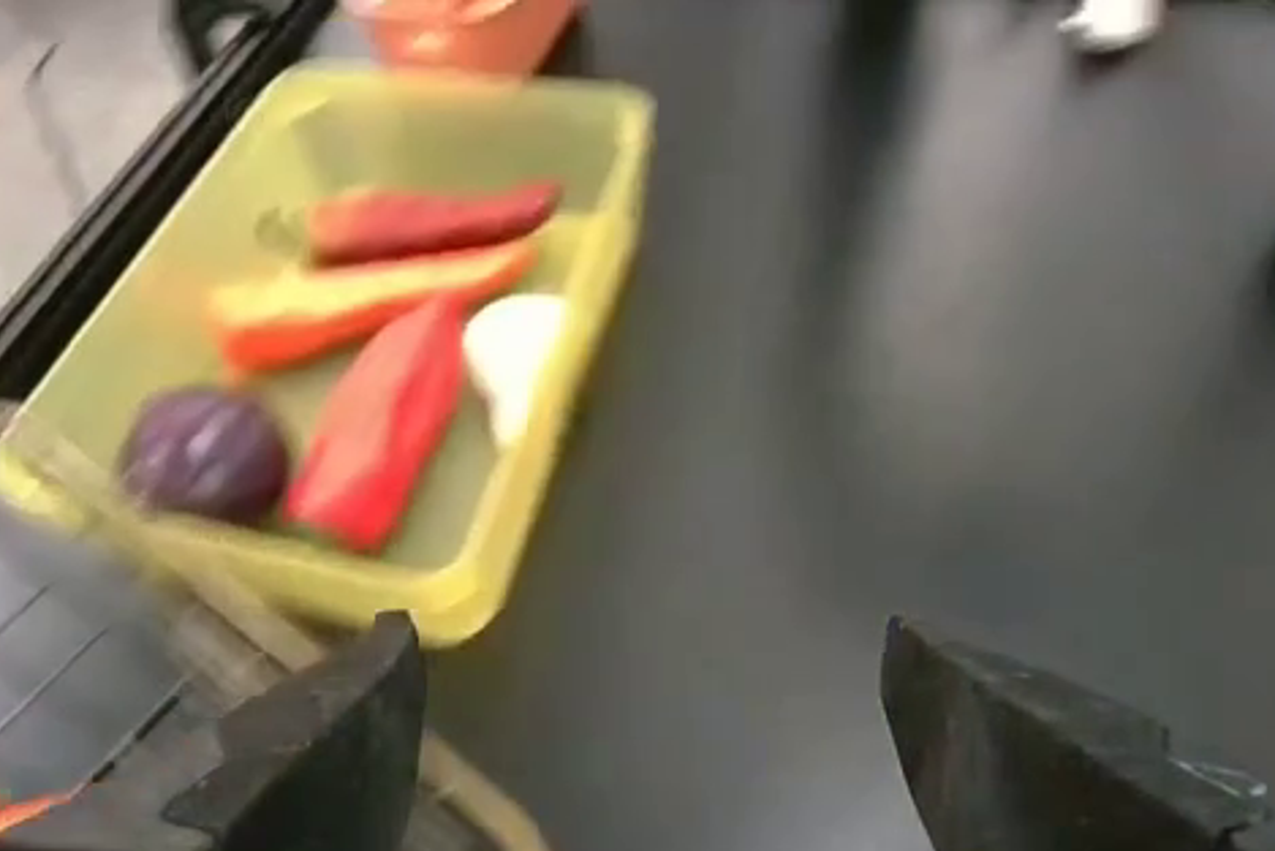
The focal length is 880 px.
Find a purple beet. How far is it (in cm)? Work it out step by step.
Pixel: (202, 452)
Endpoints: (130, 437), (290, 466)
Apparent span = sqrt((290 - 130)**2 + (466 - 437)**2) = 163 px
True span ~ 5.7 cm
Distance = focal length * true span / apparent span = 880 * 5.7 / 163 = 30.8 cm
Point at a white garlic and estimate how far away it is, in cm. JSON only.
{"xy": [512, 354], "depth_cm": 35.9}
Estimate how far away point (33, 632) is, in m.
0.35
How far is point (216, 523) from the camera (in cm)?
32.4
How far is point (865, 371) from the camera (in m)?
0.38
